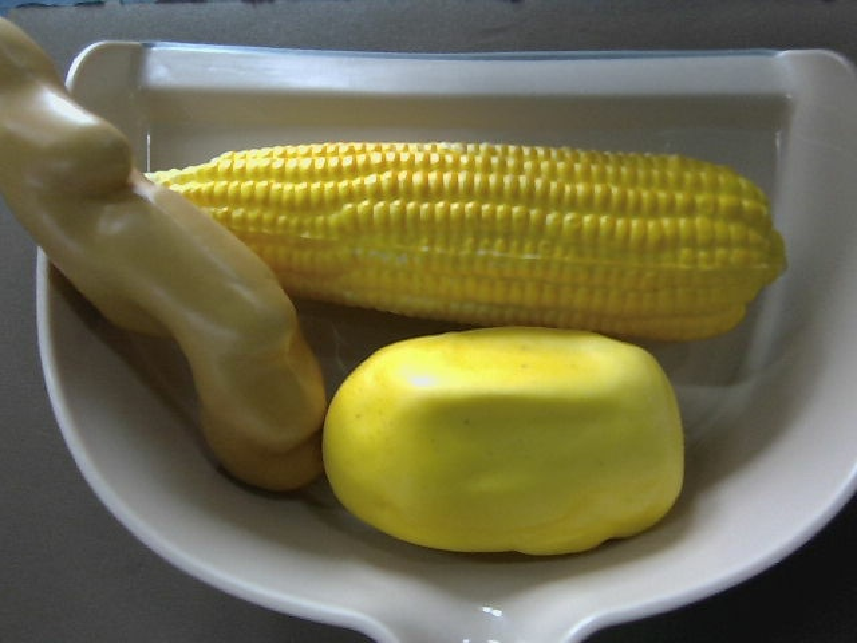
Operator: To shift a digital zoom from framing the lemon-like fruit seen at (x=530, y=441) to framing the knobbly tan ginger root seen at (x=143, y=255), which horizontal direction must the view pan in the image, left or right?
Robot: left
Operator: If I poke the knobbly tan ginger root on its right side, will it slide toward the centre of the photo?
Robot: no
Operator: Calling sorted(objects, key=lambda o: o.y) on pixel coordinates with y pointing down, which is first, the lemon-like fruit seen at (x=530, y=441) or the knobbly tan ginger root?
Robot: the knobbly tan ginger root
